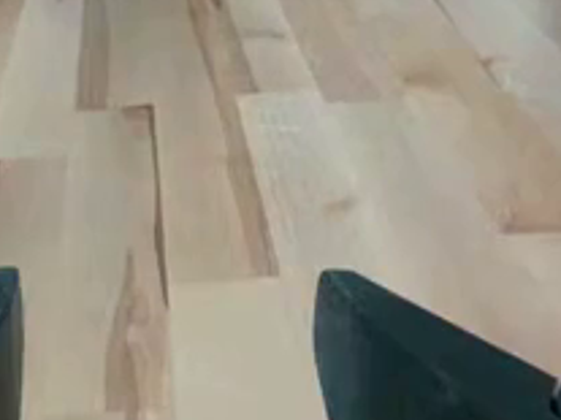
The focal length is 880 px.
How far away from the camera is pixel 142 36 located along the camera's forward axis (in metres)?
0.474

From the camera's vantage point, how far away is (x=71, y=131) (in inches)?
15.51

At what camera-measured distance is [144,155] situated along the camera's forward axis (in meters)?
0.379

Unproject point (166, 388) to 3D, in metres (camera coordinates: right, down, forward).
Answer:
(-0.036, 0.055, 0.272)

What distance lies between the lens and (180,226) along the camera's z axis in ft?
1.110

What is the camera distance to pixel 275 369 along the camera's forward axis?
0.278 meters

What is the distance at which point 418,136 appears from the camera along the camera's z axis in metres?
0.400

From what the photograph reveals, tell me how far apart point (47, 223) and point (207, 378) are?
106 millimetres

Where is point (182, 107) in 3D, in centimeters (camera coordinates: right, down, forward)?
(-4.7, -4.9, 41.6)

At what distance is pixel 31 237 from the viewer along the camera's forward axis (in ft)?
1.089

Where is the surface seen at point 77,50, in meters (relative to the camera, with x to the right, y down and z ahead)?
(-0.109, -0.086, 0.461)

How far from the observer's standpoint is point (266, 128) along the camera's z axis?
0.402 m

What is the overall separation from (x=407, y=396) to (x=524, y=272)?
256 mm

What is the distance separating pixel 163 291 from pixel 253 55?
192mm

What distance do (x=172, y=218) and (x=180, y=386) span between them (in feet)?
0.287

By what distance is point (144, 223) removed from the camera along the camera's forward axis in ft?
1.120
